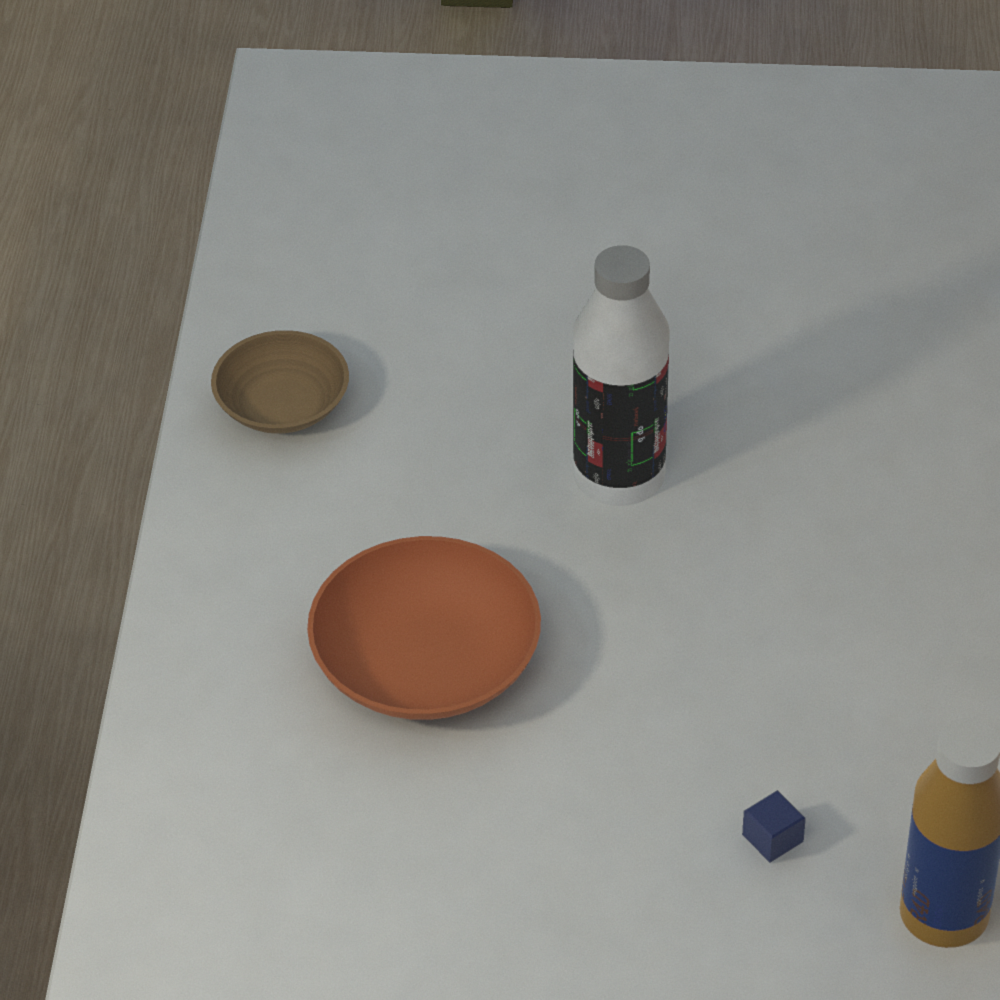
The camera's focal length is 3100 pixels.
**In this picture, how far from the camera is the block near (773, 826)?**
1.60 m.

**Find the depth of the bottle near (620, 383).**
1.71 m.

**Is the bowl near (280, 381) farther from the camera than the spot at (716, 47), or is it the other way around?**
The spot at (716, 47).

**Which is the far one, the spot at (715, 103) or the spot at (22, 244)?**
The spot at (22, 244).

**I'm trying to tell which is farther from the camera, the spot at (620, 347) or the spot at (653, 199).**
The spot at (653, 199).

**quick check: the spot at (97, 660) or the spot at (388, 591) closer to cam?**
The spot at (388, 591).

